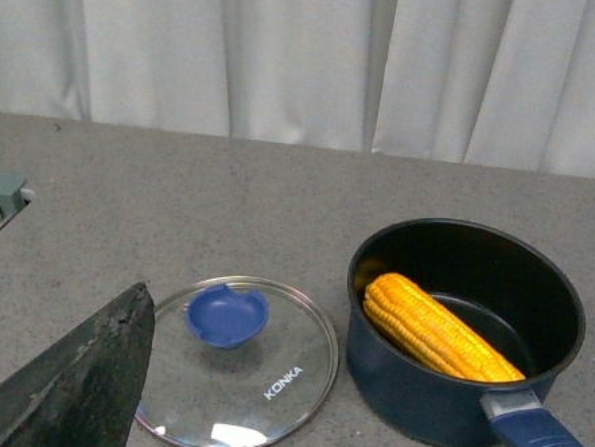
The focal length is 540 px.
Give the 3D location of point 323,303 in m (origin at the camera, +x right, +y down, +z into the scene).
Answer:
(0.024, 0.073, 0.494)

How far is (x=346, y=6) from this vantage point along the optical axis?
1.997 feet

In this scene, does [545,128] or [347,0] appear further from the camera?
[545,128]

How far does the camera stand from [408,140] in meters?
0.701

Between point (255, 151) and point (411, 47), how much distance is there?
0.240m

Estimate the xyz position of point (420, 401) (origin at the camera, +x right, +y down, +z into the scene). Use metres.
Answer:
(0.081, 0.117, 0.352)

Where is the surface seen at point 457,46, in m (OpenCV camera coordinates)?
(0.191, -0.212, 0.627)

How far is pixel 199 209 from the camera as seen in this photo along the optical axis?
608mm

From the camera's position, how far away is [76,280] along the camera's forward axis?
1.681ft

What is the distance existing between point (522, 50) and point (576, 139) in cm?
15.6

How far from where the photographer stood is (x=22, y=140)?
722 mm

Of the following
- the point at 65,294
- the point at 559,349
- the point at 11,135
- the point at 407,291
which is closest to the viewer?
the point at 559,349

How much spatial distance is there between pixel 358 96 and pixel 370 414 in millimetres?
406

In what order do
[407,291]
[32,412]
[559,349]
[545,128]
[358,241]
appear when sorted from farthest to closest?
[545,128] → [358,241] → [407,291] → [559,349] → [32,412]

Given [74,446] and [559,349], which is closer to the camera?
[74,446]

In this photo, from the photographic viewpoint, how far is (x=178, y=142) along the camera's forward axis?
729 millimetres

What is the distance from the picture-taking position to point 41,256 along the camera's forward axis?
0.539 m

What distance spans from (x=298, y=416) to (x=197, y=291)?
0.158 metres

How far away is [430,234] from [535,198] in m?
0.268

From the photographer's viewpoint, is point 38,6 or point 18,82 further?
point 18,82

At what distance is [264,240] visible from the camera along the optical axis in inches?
22.28

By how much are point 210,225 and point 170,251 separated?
0.057 metres

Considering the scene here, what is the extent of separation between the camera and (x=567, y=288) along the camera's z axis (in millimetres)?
385
